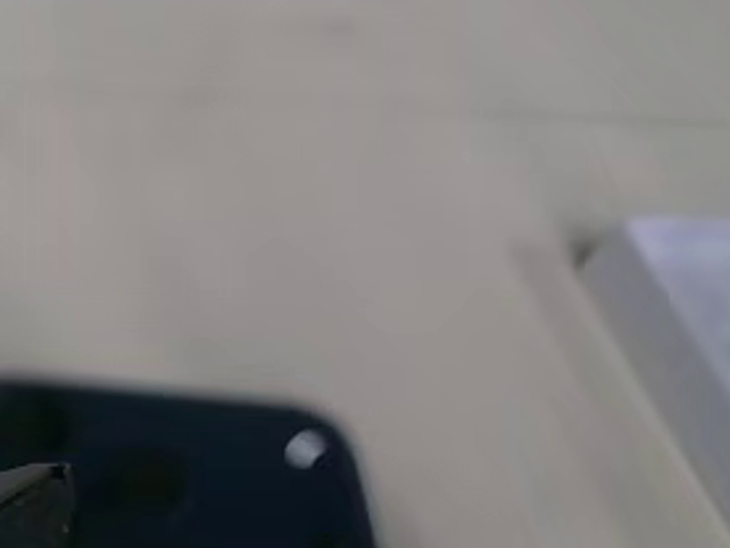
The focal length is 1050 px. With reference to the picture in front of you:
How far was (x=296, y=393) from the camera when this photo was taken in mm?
218

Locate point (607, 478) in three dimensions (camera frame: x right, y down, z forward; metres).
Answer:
(0.056, 0.048, 0.240)

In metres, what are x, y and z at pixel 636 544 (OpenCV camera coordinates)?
(0.061, 0.060, 0.228)

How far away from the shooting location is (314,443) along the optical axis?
193 millimetres

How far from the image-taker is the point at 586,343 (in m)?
0.27

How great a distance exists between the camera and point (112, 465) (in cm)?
17.1

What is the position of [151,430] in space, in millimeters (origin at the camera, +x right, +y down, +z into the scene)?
(-37, 27, 179)

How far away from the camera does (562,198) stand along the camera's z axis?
318 mm

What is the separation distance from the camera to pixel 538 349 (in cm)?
26.5

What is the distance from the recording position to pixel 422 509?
209 mm

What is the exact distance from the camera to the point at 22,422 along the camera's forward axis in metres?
0.17

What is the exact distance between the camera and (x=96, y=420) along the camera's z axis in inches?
6.88
